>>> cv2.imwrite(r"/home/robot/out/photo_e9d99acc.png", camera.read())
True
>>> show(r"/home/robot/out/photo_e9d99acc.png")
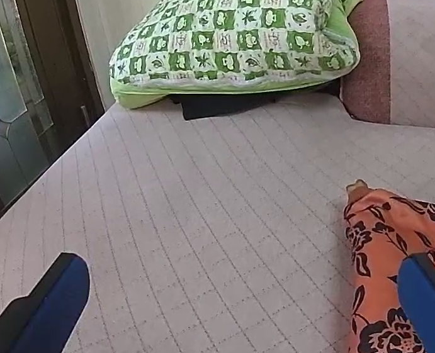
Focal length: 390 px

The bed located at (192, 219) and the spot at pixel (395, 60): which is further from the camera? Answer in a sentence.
Between the bed located at (192, 219) and the spot at pixel (395, 60), the more distant from the lens is the spot at pixel (395, 60).

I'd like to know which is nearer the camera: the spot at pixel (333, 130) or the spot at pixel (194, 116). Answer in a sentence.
Comparing the spot at pixel (333, 130) with the spot at pixel (194, 116), the nearer to the camera is the spot at pixel (333, 130).

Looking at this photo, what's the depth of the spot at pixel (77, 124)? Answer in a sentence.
From the lens, the spot at pixel (77, 124) is about 121.6 cm away.

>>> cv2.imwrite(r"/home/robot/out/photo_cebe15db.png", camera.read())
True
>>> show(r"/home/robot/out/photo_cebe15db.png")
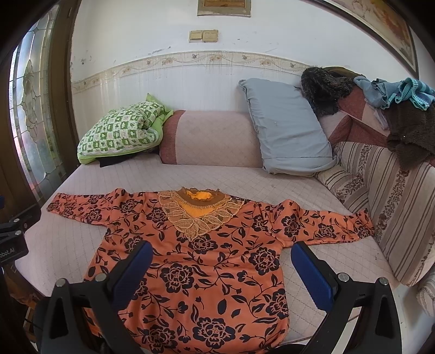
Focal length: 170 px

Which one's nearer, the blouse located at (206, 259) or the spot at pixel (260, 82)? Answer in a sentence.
The nearer to the camera, of the blouse located at (206, 259) and the spot at pixel (260, 82), is the blouse located at (206, 259).

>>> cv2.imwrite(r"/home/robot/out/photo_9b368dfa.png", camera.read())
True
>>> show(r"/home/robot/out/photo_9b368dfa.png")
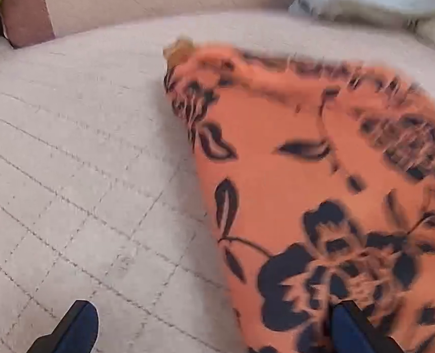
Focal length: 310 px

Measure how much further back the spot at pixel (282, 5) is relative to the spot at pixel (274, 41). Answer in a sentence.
The spot at pixel (282, 5) is more remote from the camera than the spot at pixel (274, 41) by 12.7 cm.

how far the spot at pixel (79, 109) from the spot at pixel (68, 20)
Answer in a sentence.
distance from the spot at pixel (79, 109) to the spot at pixel (68, 20) is roughly 35.3 cm

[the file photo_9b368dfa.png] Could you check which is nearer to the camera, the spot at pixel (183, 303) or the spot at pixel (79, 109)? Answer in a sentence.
Out of the spot at pixel (183, 303) and the spot at pixel (79, 109), closest to the camera is the spot at pixel (183, 303).

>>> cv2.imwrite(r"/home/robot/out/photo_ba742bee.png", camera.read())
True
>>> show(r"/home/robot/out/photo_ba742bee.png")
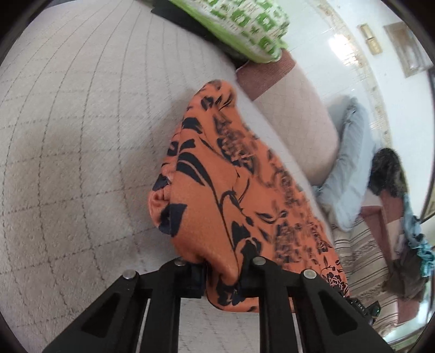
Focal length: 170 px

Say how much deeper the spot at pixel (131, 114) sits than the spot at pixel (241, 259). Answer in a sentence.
The camera's distance to the spot at pixel (131, 114) is greater than its distance to the spot at pixel (241, 259) by 6.6 cm.

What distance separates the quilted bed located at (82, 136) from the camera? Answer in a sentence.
Seen from the camera, the quilted bed located at (82, 136) lies at a depth of 10.4 cm.

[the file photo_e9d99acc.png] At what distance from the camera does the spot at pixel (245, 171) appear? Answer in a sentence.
The spot at pixel (245, 171) appears at a camera distance of 71.5 cm.

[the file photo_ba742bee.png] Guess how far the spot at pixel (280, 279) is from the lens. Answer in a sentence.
The spot at pixel (280, 279) has a depth from the camera of 6.5 cm.

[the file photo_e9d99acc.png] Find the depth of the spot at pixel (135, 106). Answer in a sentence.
The distance from the camera to the spot at pixel (135, 106) is 97.9 cm.

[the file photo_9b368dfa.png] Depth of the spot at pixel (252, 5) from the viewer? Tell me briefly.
The spot at pixel (252, 5) sits 61.0 cm from the camera.

